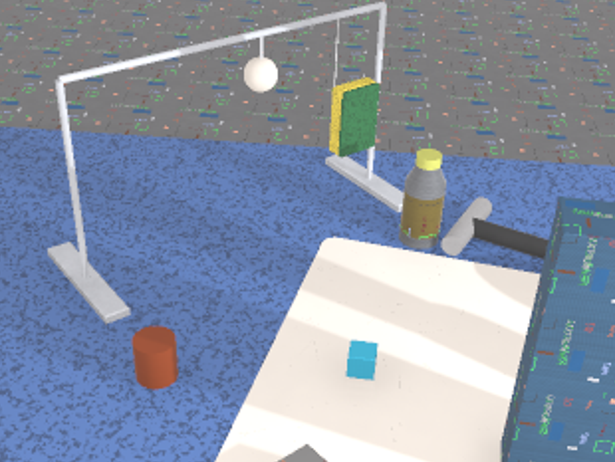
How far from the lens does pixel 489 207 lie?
115.2 centimetres

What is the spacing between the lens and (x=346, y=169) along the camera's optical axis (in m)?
1.243

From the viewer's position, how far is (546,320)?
0.680m

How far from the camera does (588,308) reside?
26.28 inches

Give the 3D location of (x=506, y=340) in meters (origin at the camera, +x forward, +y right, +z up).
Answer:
(0.958, 0.216, -0.119)

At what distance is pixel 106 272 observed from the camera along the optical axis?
40.85 inches

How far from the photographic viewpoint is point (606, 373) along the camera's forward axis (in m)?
0.697

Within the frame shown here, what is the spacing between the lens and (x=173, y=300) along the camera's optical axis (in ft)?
3.271

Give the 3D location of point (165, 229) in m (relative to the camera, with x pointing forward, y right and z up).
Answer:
(1.121, -0.181, 0.002)

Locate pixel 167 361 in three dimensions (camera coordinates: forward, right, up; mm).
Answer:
(861, -139, -129)

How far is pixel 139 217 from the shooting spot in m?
1.143

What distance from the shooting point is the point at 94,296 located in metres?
0.978
